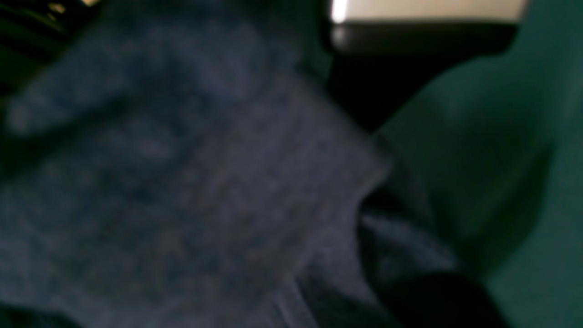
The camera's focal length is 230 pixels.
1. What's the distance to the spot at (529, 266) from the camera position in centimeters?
11.5
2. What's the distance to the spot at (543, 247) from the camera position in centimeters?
11.4
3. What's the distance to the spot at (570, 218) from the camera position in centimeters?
11.4
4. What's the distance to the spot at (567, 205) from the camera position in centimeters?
11.4
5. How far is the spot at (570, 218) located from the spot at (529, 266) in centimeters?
3.1
